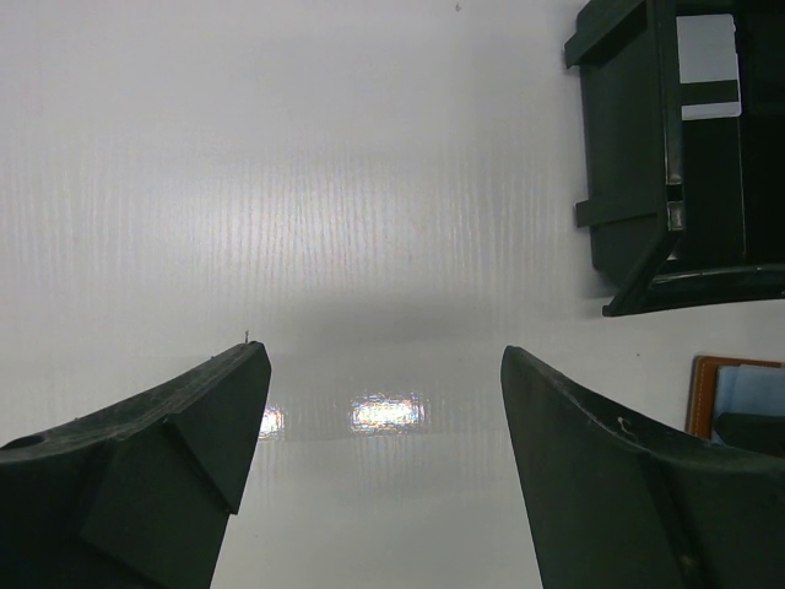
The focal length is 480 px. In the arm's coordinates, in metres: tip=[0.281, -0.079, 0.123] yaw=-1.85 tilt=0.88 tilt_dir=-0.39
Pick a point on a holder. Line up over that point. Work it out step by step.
Holder: at (735, 387)
Going straight down, the gripper lands at: (364, 324)
Gap right in the picture ≈ 0.225 m
Gap up in the picture ≈ -0.040 m
Picture right, in the arm's axes = (cos(yaw), sin(yaw)) = (cos(-1.85), sin(-1.85)) = (-0.276, -0.961)
Picture up, in the arm's axes = (-sin(yaw), cos(yaw)) = (0.961, -0.276)
Move = gap right × picture right + gap up × picture up = 0.225 × (-0.276, -0.961) + (-0.040) × (0.961, -0.276) = (-0.101, -0.205) m
New position = tip + move = (0.281, -0.079) + (-0.101, -0.205) = (0.180, -0.284) m
Length of the move = √((-0.101)² + (-0.205)²) = 0.229 m
Lined up before moving (within 0.02 m)? 0.229 ≥ 0.02, so no
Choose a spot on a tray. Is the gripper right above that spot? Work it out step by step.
Tray: at (626, 184)
Going straight down, the gripper lands at: (364, 324)
Gap right in the picture ≈ 0.123 m
Gap up in the picture ≈ 0.069 m
Picture right, in the arm's axes = (cos(yaw), sin(yaw)) = (cos(-1.85), sin(-1.85)) = (-0.276, -0.961)
Picture up, in the arm's axes = (-sin(yaw), cos(yaw)) = (0.961, -0.276)
Move = gap right × picture right + gap up × picture up = 0.123 × (-0.276, -0.961) + 0.069 × (0.961, -0.276) = (0.032, -0.137) m
New position = tip + move = (0.281, -0.079) + (0.032, -0.137) = (0.313, -0.216) m
Length of the move = √(0.032² + (-0.137)²) = 0.141 m
Lined up (within 0.02 m)? 0.141 ≥ 0.02, so no
